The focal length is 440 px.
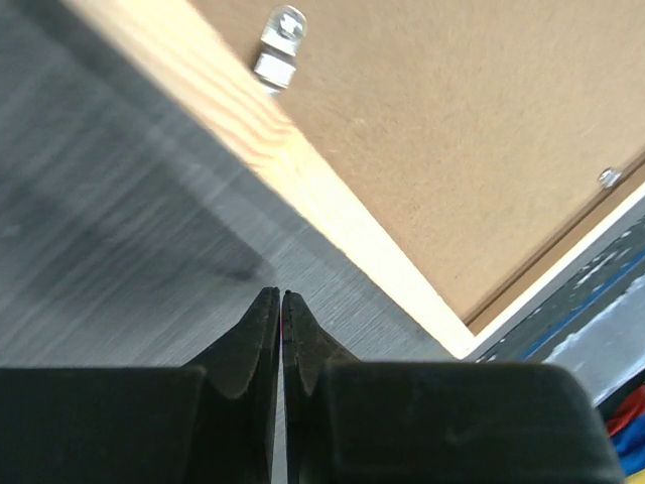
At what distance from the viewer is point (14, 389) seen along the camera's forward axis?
3.1 cm

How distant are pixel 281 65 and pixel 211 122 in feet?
0.096

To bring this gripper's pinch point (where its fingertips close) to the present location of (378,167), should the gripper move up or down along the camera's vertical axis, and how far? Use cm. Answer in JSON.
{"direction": "up", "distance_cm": 4.3}

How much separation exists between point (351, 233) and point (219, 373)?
72mm

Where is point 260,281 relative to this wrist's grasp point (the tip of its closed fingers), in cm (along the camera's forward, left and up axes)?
(0.3, 0.7, 0.5)

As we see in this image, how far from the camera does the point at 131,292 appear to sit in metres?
0.125

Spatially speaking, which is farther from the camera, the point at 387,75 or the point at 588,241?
the point at 588,241

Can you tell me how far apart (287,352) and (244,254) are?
0.057 meters

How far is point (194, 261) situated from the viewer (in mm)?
131

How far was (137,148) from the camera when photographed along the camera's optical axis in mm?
102

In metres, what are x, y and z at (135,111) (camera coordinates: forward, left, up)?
(0.097, 0.043, 0.030)

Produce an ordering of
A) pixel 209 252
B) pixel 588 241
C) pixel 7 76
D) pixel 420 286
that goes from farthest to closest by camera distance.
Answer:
pixel 588 241 → pixel 420 286 → pixel 209 252 → pixel 7 76

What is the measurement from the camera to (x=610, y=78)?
0.185m

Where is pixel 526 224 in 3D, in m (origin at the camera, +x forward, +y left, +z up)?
(0.216, -0.097, 0.008)

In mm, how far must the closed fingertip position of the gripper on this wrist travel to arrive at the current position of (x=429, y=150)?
72

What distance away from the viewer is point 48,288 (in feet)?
0.360

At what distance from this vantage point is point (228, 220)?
129 mm

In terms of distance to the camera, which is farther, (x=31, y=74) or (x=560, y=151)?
(x=560, y=151)

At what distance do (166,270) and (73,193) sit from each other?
3.7 cm

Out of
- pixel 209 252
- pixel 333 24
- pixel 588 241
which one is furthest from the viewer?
pixel 588 241

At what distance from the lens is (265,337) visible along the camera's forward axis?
0.098 metres

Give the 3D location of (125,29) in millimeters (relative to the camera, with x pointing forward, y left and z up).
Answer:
(72, 34, 37)

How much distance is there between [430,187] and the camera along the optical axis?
164 mm

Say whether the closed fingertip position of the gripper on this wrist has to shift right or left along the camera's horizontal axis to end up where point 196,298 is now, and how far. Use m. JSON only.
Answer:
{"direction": "left", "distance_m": 0.026}

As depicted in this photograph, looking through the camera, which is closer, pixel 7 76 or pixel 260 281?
pixel 7 76

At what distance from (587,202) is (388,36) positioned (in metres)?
0.166
